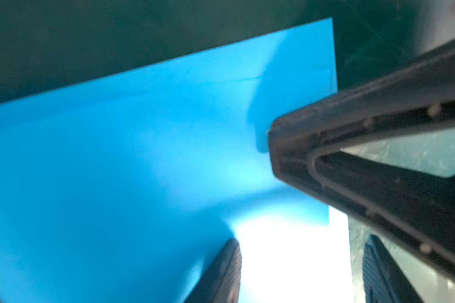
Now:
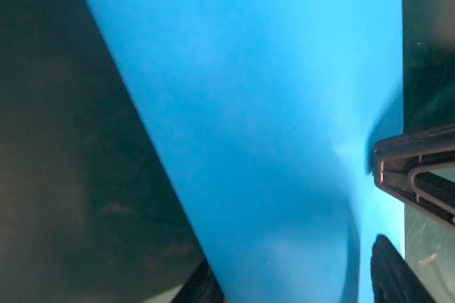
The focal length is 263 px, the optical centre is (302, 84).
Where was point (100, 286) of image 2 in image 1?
out of view
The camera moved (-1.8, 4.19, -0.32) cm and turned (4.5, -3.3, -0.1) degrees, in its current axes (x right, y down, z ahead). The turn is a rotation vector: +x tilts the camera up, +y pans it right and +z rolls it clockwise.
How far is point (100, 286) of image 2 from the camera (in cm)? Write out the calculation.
Same point in image 1: out of view, so can't triangulate
Depth ≈ 8.1 cm
